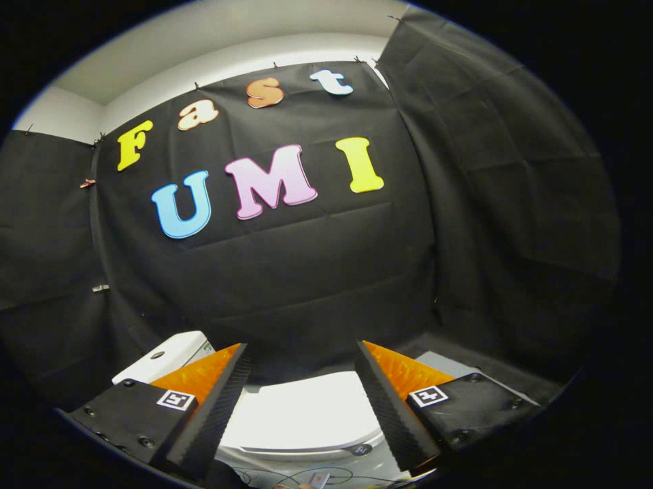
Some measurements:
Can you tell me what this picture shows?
A fisheye view past two gripper fingers shows a white object below and black curtains decorated with colorful letters.
Estimate depth: the spot at column 291, row 91.
100.9 cm
How far is the spot at column 262, row 167 from me, looking through this camera?
94.4 cm
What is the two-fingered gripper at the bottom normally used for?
Grasping and holding objects
Quick check: how far is the spot at column 291, row 91 from the point at column 168, row 356?
151.7 cm
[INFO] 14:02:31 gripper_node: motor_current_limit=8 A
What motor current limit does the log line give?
The log line gives a motor current limit of 8 A.
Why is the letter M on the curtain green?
The letter M is actually pinkish purple, not green.
When you look at this picture and think about how far things are from the camera, which would you say is nearer, the point at column 168, row 356 or the spot at column 203, row 196?
the point at column 168, row 356
